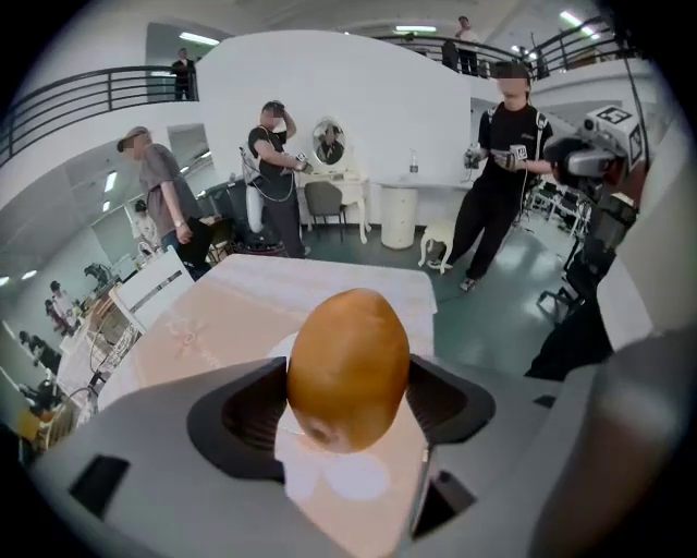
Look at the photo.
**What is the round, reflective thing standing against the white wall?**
A mirror

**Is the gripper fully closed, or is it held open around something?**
Held open around something

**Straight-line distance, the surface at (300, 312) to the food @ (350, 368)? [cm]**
27.0

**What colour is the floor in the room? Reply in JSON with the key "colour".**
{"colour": "green"}

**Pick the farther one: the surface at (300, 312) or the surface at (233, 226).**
surface at (233, 226)

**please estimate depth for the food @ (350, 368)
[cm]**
5.9

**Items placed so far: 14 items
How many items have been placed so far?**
14 items

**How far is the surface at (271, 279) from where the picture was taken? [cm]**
41.0

